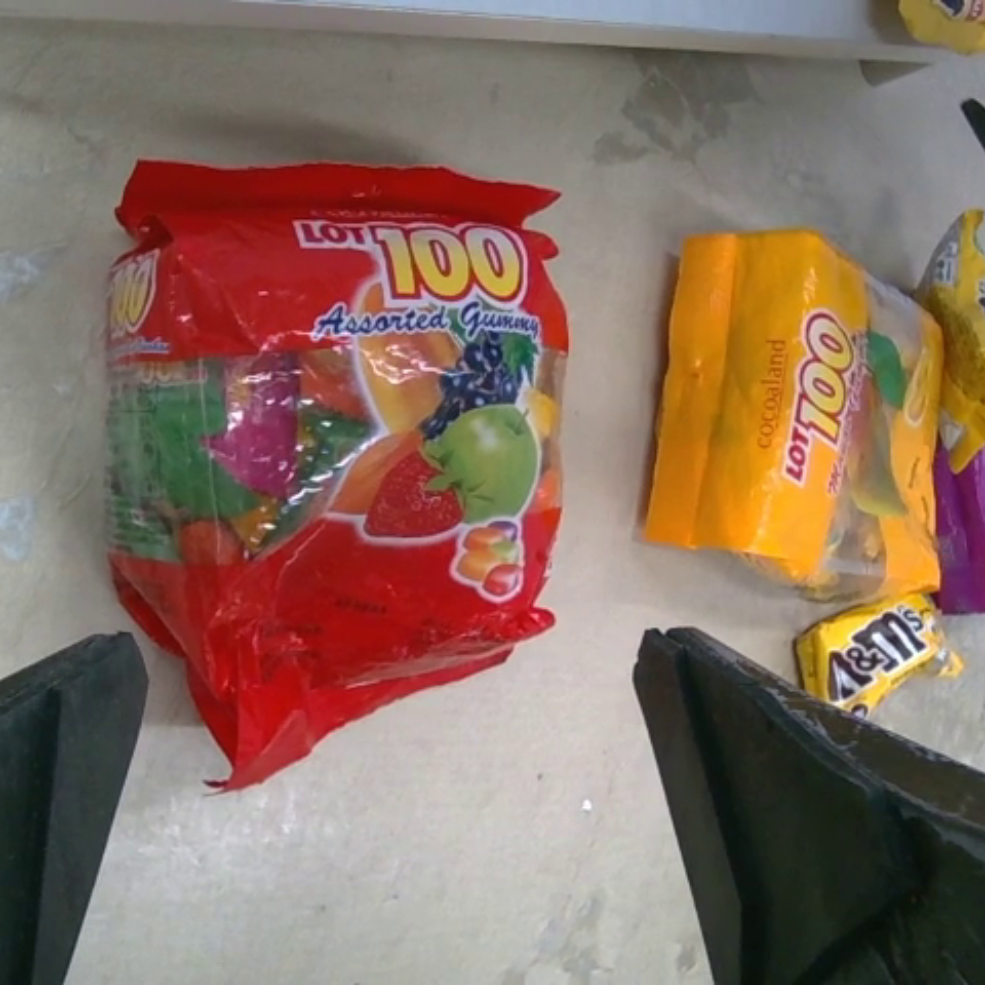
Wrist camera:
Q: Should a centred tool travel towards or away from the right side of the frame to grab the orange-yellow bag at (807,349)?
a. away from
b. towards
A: b.
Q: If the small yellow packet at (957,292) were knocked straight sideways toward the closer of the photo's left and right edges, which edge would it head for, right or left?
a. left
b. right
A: b.
